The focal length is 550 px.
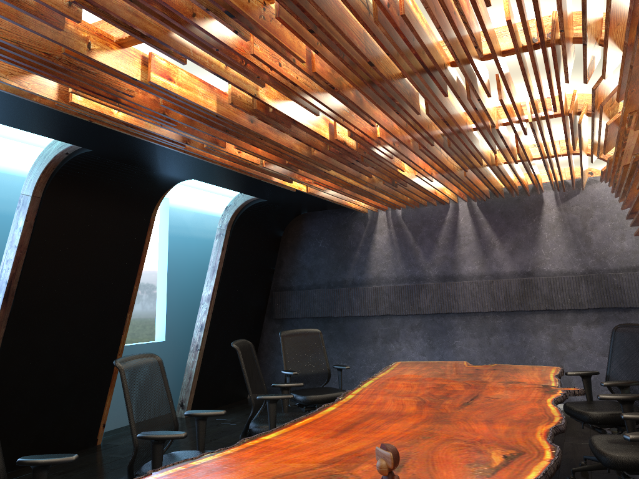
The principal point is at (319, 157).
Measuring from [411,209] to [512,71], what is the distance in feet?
13.1

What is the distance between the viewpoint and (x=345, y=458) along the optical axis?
2496mm

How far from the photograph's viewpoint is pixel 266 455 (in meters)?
2.60

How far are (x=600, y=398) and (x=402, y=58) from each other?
2.70 meters

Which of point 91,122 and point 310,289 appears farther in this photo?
point 310,289

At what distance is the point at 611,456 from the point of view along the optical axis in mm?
3222

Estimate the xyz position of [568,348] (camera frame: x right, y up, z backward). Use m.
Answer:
(3.38, -2.59, -7.44)

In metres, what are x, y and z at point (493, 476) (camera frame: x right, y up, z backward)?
(0.69, -1.26, -2.16)

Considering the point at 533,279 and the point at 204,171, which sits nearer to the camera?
the point at 204,171

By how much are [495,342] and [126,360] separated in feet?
19.3

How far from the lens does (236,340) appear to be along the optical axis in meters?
4.79

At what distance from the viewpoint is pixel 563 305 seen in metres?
7.55

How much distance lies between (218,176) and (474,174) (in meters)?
3.05

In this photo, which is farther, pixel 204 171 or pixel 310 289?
pixel 310 289

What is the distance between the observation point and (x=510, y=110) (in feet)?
15.1

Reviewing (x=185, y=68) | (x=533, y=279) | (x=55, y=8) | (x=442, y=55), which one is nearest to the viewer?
(x=55, y=8)

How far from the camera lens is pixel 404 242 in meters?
8.74

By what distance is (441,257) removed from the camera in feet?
27.7

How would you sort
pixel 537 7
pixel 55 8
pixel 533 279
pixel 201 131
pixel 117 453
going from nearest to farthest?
pixel 55 8 < pixel 537 7 < pixel 201 131 < pixel 117 453 < pixel 533 279

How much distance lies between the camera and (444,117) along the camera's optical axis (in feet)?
14.6

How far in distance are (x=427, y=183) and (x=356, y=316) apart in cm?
307

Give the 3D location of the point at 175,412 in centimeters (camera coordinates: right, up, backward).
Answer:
(-101, -178, -381)

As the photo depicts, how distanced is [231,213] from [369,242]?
2329 millimetres
